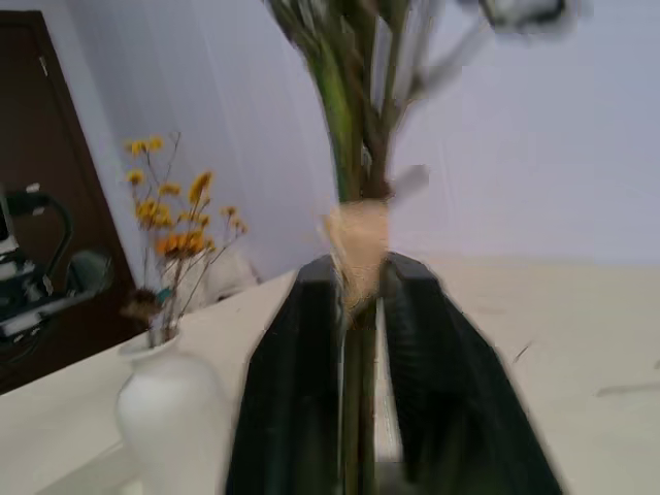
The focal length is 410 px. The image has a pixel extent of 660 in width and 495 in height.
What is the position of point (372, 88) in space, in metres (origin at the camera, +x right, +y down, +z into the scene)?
(0.010, -0.033, 0.085)

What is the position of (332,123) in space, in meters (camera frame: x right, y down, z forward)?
(0.002, -0.027, 0.088)

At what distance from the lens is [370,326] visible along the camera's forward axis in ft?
0.30

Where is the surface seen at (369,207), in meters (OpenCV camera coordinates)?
(0.010, -0.009, 0.090)

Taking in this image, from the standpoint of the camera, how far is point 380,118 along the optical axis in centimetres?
8.6

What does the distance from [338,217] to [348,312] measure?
22 mm

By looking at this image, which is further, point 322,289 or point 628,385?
point 628,385

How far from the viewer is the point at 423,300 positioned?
0.07 metres

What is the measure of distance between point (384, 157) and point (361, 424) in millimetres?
64

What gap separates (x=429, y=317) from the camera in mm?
71

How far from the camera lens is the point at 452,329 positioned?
0.07 metres

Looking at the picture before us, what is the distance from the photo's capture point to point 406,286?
7.7 cm

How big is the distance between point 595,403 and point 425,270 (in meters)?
0.34

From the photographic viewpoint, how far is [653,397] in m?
0.32

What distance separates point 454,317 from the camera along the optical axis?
0.235 feet

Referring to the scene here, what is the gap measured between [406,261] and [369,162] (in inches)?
0.90

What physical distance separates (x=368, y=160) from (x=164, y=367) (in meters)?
0.25

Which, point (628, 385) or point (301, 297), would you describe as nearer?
point (301, 297)

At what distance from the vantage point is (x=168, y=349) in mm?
289

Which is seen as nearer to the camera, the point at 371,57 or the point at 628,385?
the point at 371,57

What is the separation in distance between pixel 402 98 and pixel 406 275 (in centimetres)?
3.9
